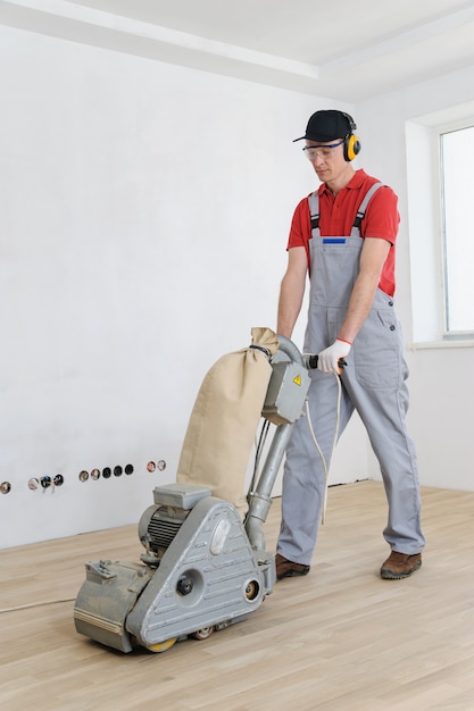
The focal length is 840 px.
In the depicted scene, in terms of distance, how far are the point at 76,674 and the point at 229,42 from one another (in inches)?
116

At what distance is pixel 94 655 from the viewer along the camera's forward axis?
7.00 ft

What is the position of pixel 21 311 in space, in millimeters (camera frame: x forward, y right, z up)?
(3479, -891, 181)

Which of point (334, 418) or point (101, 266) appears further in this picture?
point (101, 266)

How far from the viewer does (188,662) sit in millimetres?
2059

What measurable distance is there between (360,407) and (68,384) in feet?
4.60

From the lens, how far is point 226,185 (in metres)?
4.20

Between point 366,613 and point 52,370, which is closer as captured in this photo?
point 366,613

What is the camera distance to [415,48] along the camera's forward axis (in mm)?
3939

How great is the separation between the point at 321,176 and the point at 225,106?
5.34ft

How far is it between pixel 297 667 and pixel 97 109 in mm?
2608

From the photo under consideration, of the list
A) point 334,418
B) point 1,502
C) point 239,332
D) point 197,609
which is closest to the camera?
point 197,609

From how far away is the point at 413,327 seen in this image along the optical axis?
180 inches

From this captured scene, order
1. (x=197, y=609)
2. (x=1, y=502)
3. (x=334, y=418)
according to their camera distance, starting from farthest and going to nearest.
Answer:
(x=1, y=502) > (x=334, y=418) > (x=197, y=609)

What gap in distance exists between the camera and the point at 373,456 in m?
4.80

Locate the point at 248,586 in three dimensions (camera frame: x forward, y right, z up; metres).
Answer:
(2.31, 0.03, -0.63)

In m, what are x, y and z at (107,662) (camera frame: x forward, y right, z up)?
(2.08, -0.32, -0.76)

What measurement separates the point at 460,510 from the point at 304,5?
2.31 meters

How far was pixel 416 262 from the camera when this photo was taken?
4.60 m

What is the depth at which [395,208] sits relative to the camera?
2.70 metres

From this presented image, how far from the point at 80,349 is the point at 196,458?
148cm

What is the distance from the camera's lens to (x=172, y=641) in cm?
212

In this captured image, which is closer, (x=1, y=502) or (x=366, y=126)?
(x=1, y=502)
